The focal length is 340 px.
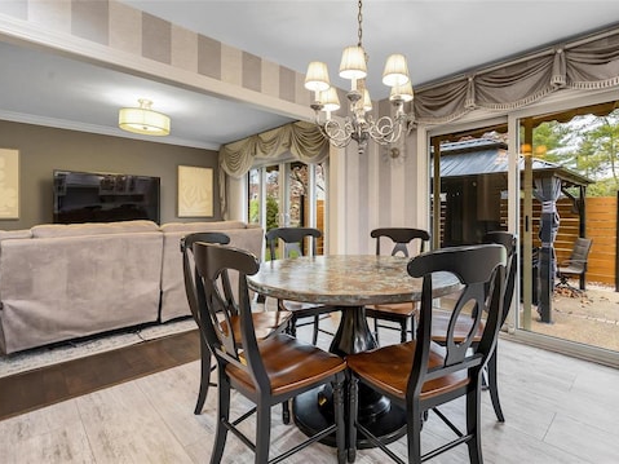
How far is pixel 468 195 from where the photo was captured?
335 cm

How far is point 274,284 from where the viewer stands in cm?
139

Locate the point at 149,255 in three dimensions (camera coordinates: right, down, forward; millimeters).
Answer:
(-1423, 210, 3234)

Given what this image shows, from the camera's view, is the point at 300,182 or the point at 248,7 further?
the point at 300,182

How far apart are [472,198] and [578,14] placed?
1627 millimetres

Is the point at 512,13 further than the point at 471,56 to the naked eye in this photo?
No

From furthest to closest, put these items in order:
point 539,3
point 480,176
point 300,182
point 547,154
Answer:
point 300,182 → point 480,176 → point 547,154 → point 539,3

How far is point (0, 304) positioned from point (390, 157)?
353cm

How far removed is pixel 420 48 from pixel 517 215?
1635 mm

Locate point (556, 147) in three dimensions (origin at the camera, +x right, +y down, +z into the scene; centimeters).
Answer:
(205, -70, 267)

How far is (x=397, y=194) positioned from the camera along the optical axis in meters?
3.67

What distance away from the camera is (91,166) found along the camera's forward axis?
5651mm

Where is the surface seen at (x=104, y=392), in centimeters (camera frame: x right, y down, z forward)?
(-122, 96, 217)

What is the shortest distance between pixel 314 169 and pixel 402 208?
2.10 m

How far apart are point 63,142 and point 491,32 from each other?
578cm

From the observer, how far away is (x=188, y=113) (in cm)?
489

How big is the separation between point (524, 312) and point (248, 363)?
2714 millimetres

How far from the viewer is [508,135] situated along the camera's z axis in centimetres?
287

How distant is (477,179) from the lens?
3261 mm

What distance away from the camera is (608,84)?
2184 mm

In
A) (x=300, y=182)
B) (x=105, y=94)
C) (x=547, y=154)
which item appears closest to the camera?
(x=547, y=154)

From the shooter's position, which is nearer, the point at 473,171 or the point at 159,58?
the point at 159,58

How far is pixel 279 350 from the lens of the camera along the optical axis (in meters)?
1.48
